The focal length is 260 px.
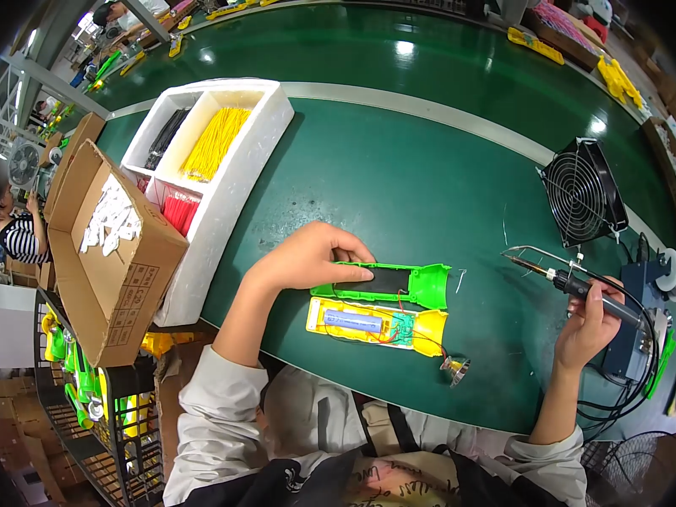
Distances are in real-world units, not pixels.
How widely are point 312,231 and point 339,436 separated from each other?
331mm

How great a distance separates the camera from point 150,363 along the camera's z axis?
344 mm

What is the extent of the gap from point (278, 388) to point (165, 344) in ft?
0.797

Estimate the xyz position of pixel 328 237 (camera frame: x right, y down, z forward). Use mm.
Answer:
(-10, -17, 275)

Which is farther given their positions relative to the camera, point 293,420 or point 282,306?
point 293,420

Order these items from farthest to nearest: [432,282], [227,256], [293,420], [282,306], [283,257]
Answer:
[293,420] > [227,256] > [282,306] > [432,282] > [283,257]

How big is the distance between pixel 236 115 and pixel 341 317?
351mm

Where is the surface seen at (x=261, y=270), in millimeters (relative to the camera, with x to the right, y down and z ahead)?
(-81, 17, 266)

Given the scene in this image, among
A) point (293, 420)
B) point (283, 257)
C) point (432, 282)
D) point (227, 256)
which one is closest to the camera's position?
point (283, 257)

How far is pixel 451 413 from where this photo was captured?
25.9cm

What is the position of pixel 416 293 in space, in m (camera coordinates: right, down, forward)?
(0.092, 0.046, 0.293)

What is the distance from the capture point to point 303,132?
373mm

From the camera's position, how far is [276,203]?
359 millimetres

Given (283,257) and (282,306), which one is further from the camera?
(282,306)

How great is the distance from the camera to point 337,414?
384 mm

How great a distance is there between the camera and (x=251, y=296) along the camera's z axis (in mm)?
260

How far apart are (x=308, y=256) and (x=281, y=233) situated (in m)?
0.100

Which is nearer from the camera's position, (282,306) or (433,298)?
(433,298)

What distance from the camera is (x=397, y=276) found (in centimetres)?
29.8

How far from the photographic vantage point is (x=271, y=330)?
0.322 m

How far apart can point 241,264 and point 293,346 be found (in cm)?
13.8

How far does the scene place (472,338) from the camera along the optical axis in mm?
277

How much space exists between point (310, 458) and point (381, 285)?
0.251 meters
